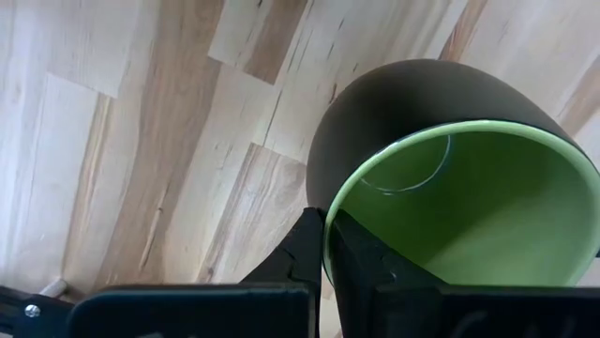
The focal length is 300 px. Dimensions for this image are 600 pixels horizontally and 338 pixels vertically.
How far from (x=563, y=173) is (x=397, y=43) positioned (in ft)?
0.41

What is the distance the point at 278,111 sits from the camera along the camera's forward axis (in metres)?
0.20

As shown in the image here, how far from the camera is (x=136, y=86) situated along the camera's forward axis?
7.58 inches

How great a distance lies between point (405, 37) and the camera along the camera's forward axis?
0.19 metres

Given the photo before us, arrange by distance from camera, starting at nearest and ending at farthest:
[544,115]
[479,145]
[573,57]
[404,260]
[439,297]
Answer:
1. [439,297]
2. [404,260]
3. [544,115]
4. [479,145]
5. [573,57]

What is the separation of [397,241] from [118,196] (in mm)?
191

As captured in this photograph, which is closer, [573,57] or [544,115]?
[544,115]

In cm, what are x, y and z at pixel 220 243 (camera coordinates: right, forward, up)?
(-6.2, 23.3, -5.5)

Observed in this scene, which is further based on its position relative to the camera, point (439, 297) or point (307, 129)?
point (307, 129)

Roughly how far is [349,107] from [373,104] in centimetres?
1.2

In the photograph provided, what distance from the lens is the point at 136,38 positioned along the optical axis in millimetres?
183

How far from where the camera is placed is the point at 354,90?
0.403 ft

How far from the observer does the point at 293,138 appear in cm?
20.9

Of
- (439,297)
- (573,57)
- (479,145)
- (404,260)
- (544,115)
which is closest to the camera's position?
(439,297)

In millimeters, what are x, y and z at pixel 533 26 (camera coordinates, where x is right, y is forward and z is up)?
(150, 194, 93)

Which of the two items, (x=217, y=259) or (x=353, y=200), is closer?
(x=353, y=200)

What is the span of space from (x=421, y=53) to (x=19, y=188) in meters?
0.29

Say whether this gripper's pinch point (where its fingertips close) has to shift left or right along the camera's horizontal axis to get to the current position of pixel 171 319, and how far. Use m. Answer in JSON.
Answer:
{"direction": "left", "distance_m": 0.026}

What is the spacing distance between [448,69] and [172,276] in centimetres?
23.5

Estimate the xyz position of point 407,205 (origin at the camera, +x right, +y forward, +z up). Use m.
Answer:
(0.060, 0.173, -0.019)

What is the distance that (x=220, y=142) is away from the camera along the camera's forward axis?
0.680 ft

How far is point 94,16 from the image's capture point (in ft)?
0.58

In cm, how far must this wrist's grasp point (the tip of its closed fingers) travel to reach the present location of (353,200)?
5.6

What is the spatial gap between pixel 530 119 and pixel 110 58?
0.710ft

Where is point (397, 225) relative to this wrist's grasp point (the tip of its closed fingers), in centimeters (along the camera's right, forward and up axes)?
(4.1, 5.2, -1.0)

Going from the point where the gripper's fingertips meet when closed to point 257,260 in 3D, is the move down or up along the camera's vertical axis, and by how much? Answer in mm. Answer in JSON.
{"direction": "down", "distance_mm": 51}

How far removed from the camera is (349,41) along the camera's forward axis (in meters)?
0.19
